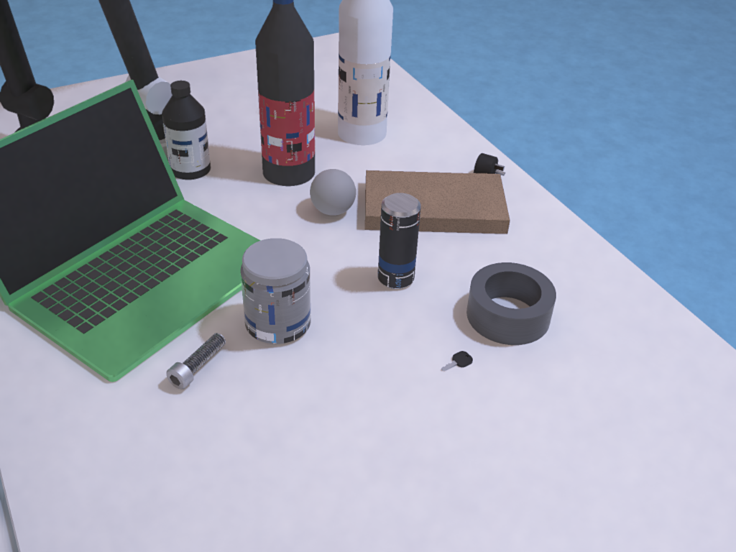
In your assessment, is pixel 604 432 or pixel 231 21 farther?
pixel 231 21

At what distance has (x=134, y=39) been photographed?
1275mm

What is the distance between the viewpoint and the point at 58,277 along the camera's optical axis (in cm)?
116.6

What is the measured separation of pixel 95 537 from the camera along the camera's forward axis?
87.4 centimetres

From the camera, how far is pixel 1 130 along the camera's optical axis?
1.478 m

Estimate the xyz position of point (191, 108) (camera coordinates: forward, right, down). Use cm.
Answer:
(131.4, -27.6, -26.3)

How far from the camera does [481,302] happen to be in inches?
43.35

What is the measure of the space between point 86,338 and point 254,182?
422 millimetres

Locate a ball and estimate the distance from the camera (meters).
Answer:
[333, 192], 1.268 meters

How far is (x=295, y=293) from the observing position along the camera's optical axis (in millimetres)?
1047

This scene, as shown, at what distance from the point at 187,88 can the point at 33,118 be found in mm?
273

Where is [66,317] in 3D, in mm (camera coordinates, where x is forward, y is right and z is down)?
(1105, -397, 54)

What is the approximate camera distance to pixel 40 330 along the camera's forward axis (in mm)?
1093

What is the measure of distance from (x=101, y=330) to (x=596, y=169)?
80.94 inches

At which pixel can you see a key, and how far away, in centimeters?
(459, 361), 108.1 centimeters

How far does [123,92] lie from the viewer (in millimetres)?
1229

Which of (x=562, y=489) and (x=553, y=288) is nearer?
(x=562, y=489)

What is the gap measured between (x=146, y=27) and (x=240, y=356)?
9.080 feet

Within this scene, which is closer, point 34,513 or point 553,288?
point 34,513
